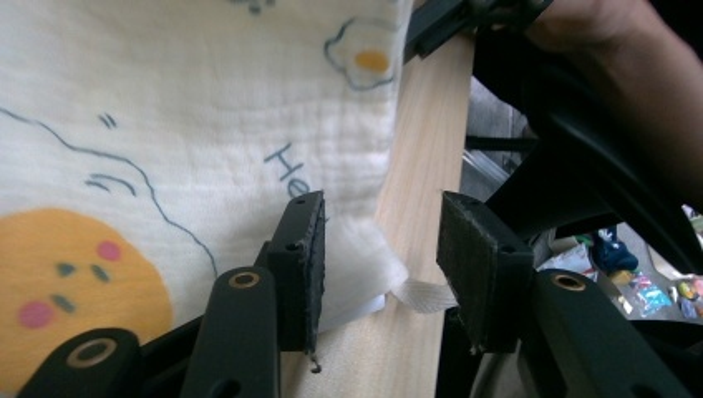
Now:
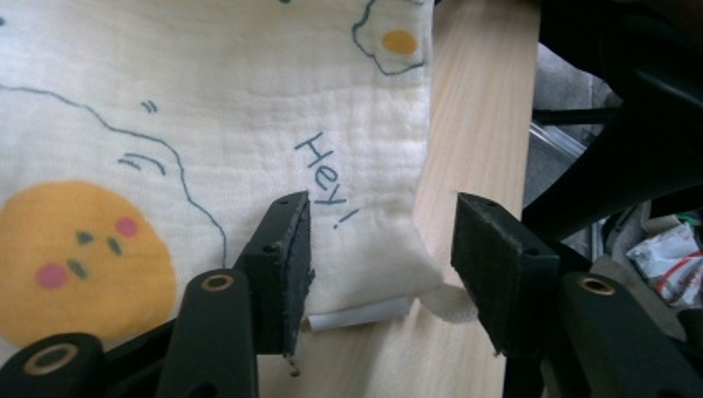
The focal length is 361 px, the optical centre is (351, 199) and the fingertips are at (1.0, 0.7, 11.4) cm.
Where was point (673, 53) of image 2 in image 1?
[579, 102]
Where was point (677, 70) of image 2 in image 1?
[582, 117]
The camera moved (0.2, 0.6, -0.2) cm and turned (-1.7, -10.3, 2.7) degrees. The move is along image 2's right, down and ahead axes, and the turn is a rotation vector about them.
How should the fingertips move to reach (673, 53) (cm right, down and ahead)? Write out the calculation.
Match in image 1: (579, 102)
Lens distortion: small
Without the rotation = (579, 102) rotated by (1.7, 10.3, -2.7) degrees = (679, 61)
Parallax in y = 61 − 53 = 8 px, too small to triangulate
Estimated depth ≈ 23.6 cm
Right of the camera ≈ 21.3 cm
Down from the camera ≈ -9.6 cm
From the fingertips = (right, down, depth) − fingertips = (21.3, -9.6, 23.6) − (1.0, 0.7, 11.4) = (20.3, -10.3, 12.2) cm
Between the fingers? no
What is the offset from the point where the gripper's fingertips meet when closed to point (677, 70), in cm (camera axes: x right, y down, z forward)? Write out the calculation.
Match in image 1: (582, 117)
Lens distortion: small
Without the rotation = (582, 117) rotated by (1.7, 10.3, -2.7) degrees = (684, 78)
Parallax in y = 78 − 70 = 8 px, too small to triangulate
Estimated depth ≈ 22.7 cm
Right of the camera ≈ 20.7 cm
Down from the camera ≈ -8.2 cm
From the fingertips = (right, down, depth) − fingertips = (20.7, -8.2, 22.7) − (1.0, 0.7, 11.4) = (19.7, -8.9, 11.3) cm
Between the fingers? no
